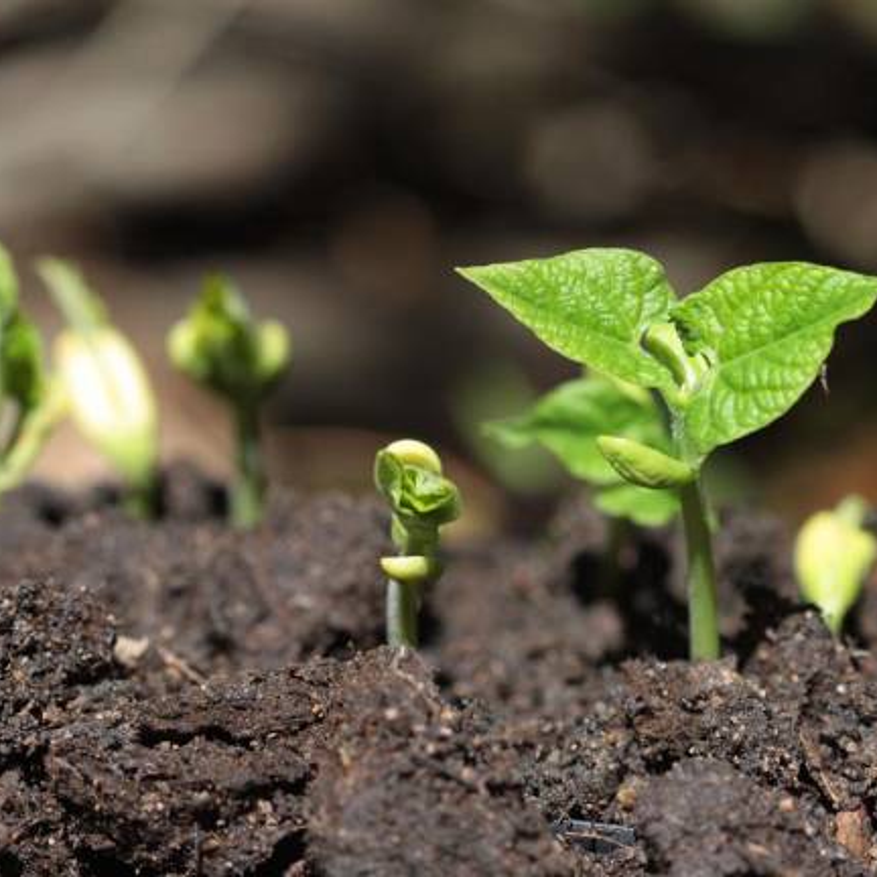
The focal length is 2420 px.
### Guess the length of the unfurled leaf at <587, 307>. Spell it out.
five centimetres

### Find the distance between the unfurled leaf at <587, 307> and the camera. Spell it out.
fifty centimetres

